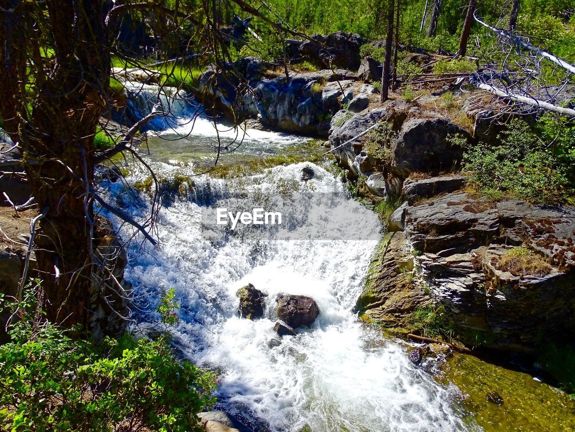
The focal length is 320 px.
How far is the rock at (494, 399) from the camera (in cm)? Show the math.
Endpoints: (486, 395), (503, 402)
Real size ≈ 33.4 cm
Apparent size = √((503 - 486)² + (402 - 395)²) = 18 px
Depth = focal length × real size / apparent size = 320 × 33.4 / 18 = 593.8 cm
